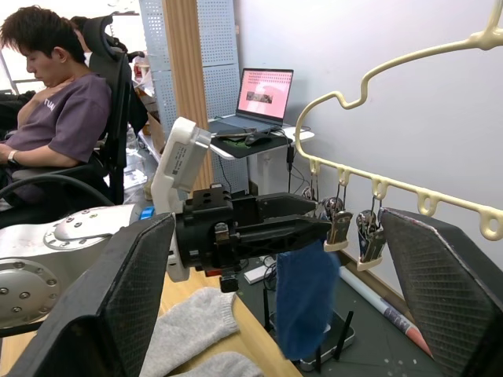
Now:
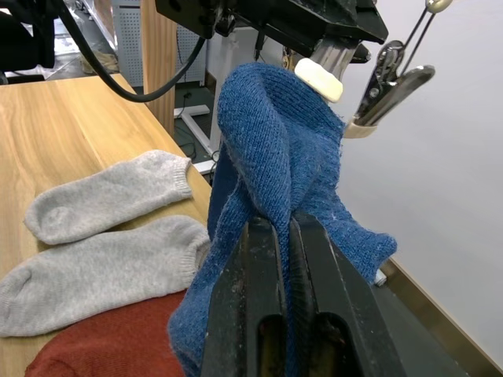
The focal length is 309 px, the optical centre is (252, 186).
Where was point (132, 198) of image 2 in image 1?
[187, 338]
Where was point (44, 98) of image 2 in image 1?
hidden
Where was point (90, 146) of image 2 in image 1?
hidden
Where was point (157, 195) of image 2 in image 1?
[208, 332]
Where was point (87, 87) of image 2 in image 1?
hidden
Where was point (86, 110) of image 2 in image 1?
hidden
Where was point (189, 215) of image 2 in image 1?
[237, 351]
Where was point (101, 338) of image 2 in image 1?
out of view
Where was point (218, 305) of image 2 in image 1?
on the gripper
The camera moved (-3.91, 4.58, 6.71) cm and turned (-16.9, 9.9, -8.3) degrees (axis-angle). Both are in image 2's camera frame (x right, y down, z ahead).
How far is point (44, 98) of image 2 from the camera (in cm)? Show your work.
Match in image 1: hidden, so can't triangulate
Depth: about 47.4 cm
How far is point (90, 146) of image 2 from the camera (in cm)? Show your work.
Match in image 1: hidden, so can't triangulate
Depth: about 41.1 cm
